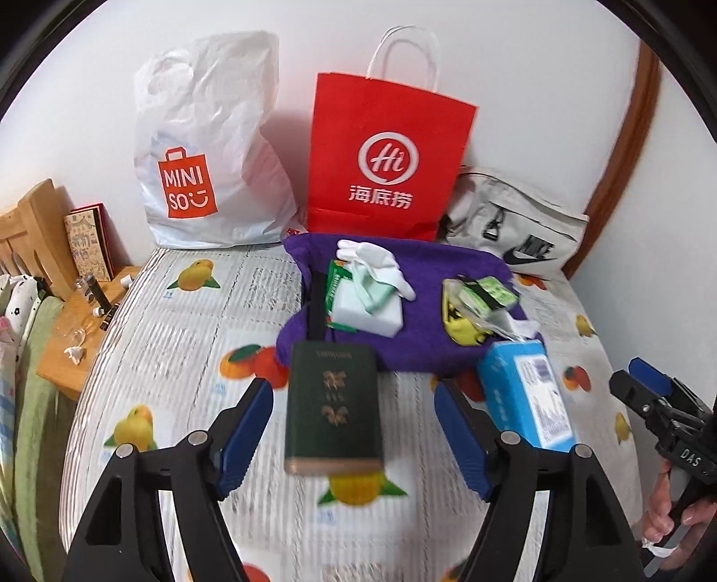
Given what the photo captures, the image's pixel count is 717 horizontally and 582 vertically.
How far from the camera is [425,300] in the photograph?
1.292 ft

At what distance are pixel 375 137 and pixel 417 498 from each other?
0.443m

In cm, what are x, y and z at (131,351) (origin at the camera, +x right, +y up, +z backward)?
(-28.3, -5.2, -26.3)

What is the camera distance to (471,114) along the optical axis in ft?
0.953

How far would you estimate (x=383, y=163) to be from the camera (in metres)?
0.357

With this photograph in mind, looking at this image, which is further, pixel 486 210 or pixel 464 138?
pixel 486 210

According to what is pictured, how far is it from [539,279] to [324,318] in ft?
1.624

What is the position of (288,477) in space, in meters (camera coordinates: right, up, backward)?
(-0.062, -0.158, -0.222)

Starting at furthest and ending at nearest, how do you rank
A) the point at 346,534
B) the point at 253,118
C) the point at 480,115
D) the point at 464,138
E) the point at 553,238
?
the point at 553,238
the point at 480,115
the point at 464,138
the point at 253,118
the point at 346,534

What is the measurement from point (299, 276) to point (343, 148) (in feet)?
0.649

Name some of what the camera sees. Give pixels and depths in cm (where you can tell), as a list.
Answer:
- wooden bedside shelf [72, 340]
- fruit-print bed sheet [179, 323]: 30.6 cm
- dark green tissue pack [334, 408]: 21.5 cm
- purple towel [421, 286]
- grey Nike pouch [515, 228]: 42.2 cm
- white Miniso plastic bag [210, 156]: 25.7 cm

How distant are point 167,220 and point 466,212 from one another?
49.4cm

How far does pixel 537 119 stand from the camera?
370 millimetres

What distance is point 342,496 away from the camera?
218mm

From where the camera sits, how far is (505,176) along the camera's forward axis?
379mm

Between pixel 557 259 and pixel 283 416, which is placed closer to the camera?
pixel 283 416

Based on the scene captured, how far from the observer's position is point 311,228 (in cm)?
45.6

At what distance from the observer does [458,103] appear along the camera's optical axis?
281 mm
